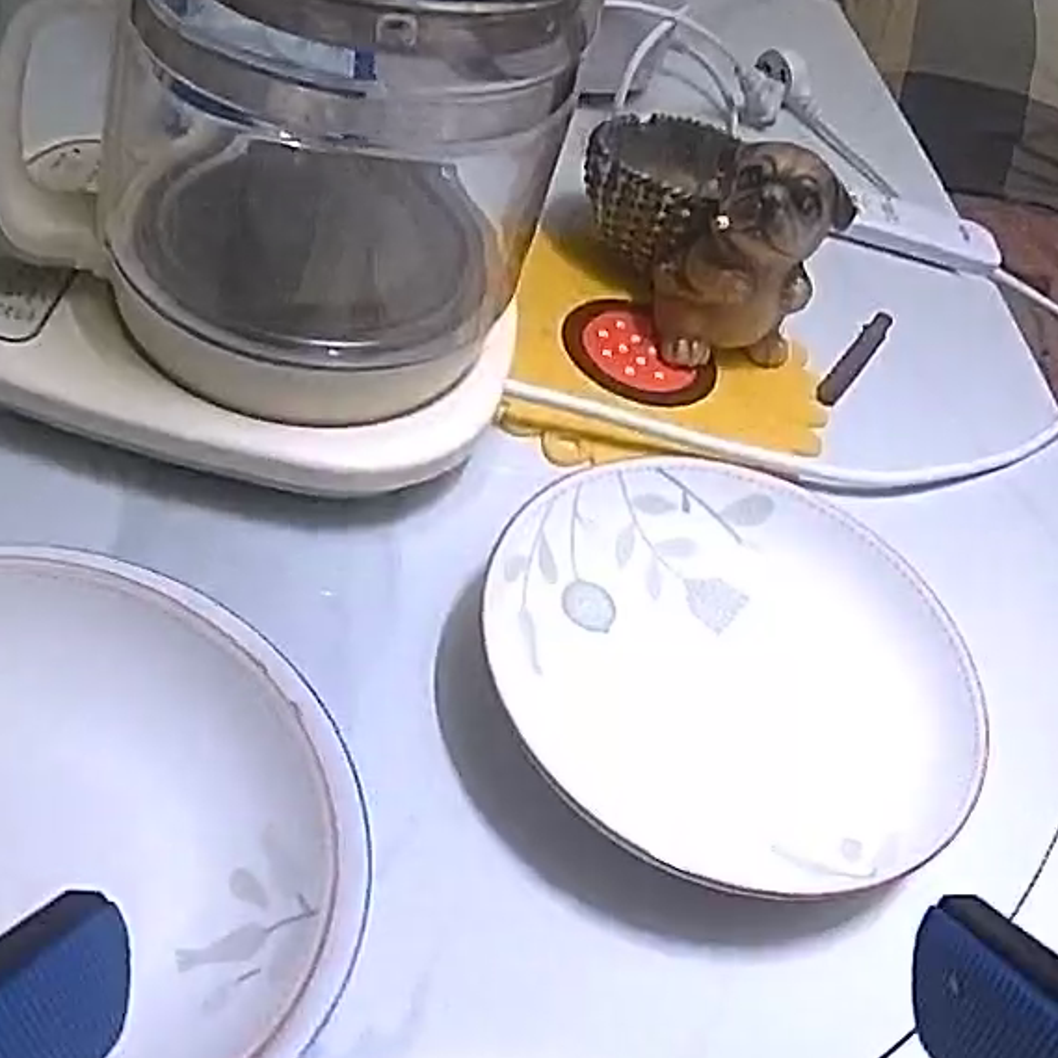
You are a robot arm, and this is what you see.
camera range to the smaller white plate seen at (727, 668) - 513 mm.
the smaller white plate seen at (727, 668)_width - 187 mm.
